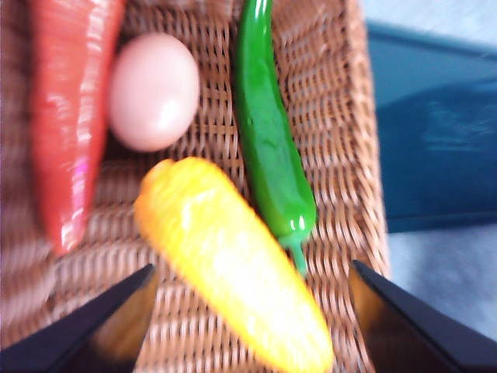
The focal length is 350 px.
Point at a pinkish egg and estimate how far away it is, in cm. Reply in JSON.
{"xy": [153, 90], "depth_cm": 16.2}
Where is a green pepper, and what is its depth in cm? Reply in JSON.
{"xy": [272, 148], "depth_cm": 19.2}
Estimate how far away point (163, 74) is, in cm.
16.2
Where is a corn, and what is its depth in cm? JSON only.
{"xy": [233, 261], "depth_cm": 16.1}
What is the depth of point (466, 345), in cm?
7.2
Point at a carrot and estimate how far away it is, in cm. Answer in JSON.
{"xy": [70, 117], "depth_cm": 15.4}
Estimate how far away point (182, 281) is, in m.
0.20
